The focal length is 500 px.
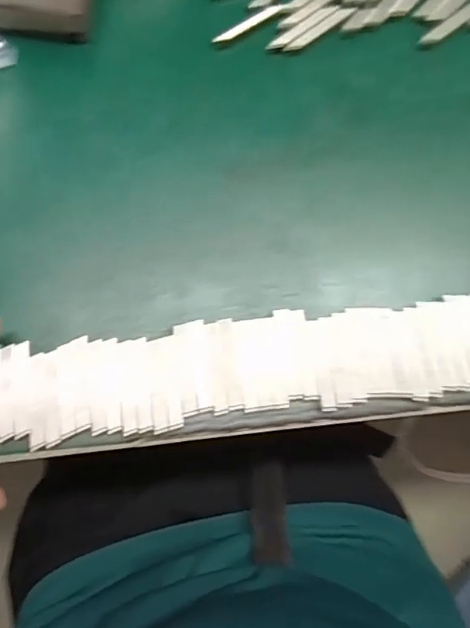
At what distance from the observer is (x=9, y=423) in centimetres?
25.4

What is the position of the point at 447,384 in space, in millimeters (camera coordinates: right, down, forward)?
(110, 36, 275)

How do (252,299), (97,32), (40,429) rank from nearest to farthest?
(40,429) < (252,299) < (97,32)

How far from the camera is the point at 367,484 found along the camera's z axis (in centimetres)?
50.1

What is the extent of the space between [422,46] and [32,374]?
313 mm

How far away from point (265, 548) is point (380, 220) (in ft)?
0.770

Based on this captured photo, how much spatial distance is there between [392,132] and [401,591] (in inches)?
12.09

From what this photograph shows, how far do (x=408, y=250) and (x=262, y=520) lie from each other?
0.215 m

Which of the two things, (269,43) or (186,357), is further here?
(269,43)

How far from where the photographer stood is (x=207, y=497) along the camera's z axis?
1.475 feet

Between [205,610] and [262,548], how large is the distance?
0.203ft

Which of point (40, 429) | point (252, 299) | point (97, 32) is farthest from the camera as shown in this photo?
point (97, 32)

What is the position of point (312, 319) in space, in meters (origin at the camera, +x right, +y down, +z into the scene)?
(0.042, 0.002, 0.279)

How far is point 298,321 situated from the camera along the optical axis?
0.909 feet

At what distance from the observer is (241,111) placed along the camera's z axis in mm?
310

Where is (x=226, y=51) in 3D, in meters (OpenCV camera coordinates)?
(-0.006, -0.171, 0.318)

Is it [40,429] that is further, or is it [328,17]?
[328,17]

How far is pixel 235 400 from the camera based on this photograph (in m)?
0.265

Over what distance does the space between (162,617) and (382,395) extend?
200 millimetres

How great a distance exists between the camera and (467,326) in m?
0.283

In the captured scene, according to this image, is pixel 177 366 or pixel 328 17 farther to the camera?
pixel 328 17

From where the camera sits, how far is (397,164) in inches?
12.29

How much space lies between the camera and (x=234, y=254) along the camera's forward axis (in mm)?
293
